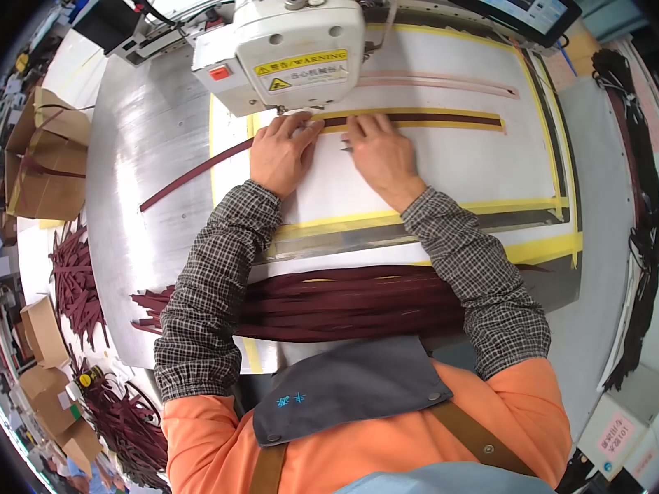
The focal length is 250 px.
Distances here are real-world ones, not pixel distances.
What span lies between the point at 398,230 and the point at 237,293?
0.279 meters

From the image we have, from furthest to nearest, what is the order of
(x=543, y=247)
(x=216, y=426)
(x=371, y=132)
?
(x=543, y=247) → (x=371, y=132) → (x=216, y=426)

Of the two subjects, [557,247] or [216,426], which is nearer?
[216,426]

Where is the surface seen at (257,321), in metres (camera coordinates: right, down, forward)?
(-0.118, 0.121, 0.389)

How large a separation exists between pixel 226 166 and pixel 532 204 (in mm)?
602

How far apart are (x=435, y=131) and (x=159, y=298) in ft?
1.937

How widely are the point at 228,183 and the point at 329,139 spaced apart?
7.34 inches

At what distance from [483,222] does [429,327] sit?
0.221 metres

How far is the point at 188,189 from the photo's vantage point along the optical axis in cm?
40.3

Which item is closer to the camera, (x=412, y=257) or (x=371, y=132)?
(x=371, y=132)

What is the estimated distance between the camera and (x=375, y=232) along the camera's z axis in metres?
0.417

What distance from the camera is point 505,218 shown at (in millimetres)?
408

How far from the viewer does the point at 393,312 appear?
0.399 meters

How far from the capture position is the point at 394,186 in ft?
1.138

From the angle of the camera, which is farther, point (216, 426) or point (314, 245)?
point (314, 245)

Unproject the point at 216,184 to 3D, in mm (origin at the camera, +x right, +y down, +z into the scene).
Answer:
(-198, -110, 403)

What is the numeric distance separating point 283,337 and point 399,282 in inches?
8.32

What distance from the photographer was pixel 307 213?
410 mm

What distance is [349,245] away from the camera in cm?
41.5

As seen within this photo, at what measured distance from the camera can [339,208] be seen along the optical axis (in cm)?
40.8

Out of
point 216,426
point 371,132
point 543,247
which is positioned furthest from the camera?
point 543,247

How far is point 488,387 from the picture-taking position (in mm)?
212

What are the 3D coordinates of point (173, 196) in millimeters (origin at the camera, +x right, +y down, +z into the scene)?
(-299, -100, 410)
